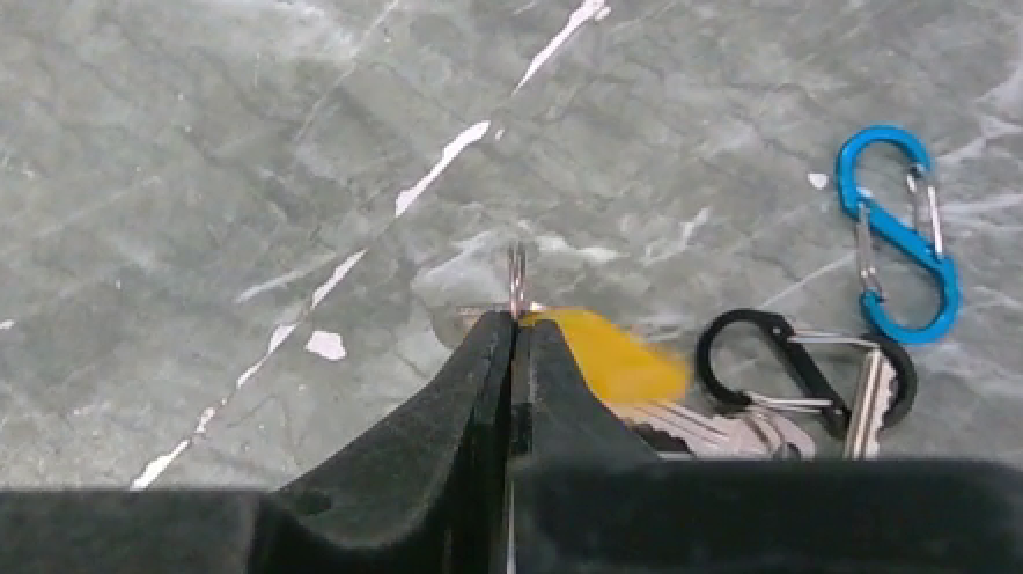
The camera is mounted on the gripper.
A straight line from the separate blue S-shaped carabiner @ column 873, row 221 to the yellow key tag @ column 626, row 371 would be 67 millimeters long.
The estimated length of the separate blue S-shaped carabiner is 52 millimeters.
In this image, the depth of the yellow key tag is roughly 207 millimeters.
